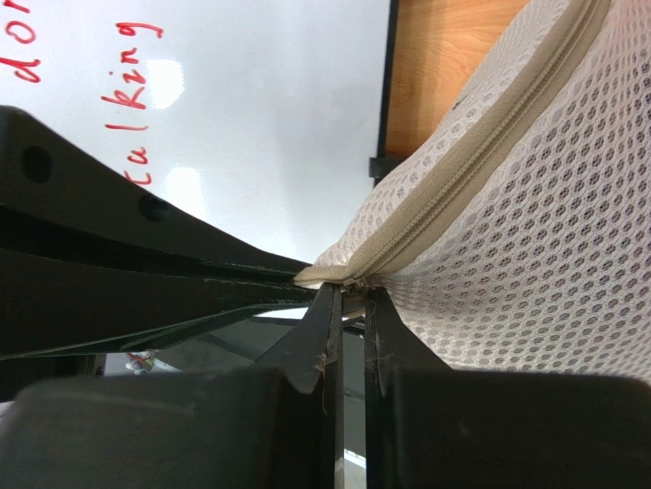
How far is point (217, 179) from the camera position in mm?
304

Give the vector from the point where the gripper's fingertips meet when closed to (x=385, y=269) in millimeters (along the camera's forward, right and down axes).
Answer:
(-23, 7, -9)

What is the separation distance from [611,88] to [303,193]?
8.44 inches

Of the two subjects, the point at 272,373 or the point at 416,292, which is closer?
the point at 272,373

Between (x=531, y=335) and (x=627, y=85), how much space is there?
77 mm

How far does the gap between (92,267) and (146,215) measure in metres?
0.023

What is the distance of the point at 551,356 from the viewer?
0.137 m

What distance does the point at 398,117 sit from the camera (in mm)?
304

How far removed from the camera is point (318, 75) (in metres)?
0.279

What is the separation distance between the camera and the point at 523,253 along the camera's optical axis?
4.72 inches

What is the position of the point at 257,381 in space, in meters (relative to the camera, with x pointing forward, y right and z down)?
(0.035, -0.005, 0.011)

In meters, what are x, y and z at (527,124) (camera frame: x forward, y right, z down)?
(0.110, 0.053, -0.031)

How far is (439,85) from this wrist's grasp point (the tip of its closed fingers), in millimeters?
190

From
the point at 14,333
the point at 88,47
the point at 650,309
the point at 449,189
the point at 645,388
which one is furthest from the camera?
the point at 88,47

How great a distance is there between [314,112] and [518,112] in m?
0.194

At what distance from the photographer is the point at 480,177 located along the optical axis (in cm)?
11.2

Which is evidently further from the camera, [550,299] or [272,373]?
[550,299]

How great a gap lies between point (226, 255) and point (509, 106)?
93 millimetres

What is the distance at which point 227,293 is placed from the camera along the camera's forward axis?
13.9 cm

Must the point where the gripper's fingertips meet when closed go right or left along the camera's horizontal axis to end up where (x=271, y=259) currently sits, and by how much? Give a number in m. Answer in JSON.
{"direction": "left", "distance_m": 0.029}

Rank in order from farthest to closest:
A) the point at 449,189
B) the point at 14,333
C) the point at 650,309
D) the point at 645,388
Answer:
the point at 650,309 → the point at 449,189 → the point at 14,333 → the point at 645,388

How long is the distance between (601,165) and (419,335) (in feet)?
0.241

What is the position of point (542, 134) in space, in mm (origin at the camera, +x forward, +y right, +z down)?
(109, 56, -29)

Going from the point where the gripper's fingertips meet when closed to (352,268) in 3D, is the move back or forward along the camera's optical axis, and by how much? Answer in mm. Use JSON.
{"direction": "back", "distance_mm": 20}

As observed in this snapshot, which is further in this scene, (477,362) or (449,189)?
(477,362)

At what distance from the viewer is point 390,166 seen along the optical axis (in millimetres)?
284

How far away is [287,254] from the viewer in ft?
1.058
